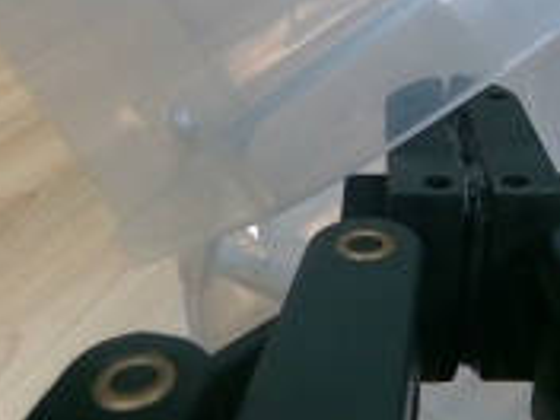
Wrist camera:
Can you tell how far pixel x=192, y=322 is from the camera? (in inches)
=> Around 13.0 inches.
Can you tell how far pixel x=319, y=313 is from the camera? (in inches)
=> Around 2.7 inches.
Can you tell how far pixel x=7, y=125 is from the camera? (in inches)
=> Around 16.0 inches.
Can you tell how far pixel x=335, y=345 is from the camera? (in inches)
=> Around 2.5 inches.
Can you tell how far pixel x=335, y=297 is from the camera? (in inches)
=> Around 2.8 inches.
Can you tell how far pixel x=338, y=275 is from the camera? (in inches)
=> Around 2.9 inches.
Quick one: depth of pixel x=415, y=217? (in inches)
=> Its depth is about 3.4 inches.
